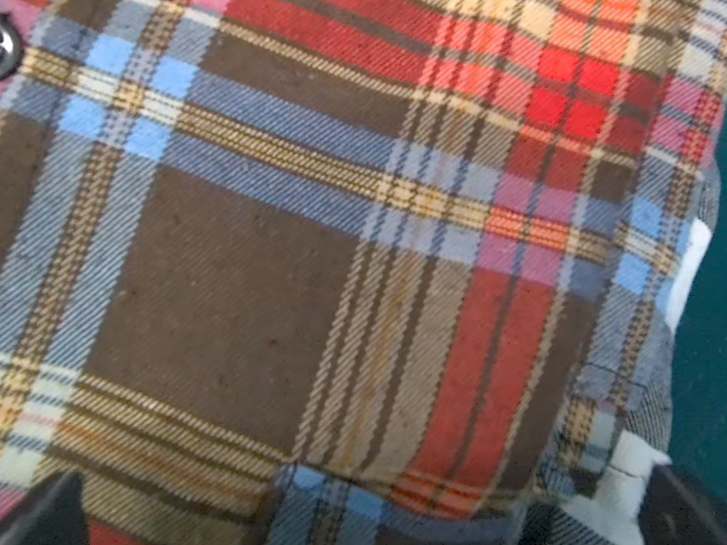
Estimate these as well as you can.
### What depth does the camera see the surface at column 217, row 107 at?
12.3 centimetres

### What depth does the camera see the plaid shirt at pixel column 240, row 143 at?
12.3 centimetres

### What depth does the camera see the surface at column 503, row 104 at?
13.0 centimetres

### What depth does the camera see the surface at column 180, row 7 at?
12.2 centimetres

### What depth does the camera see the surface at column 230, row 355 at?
12.3 centimetres

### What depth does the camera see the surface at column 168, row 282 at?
12.1 centimetres

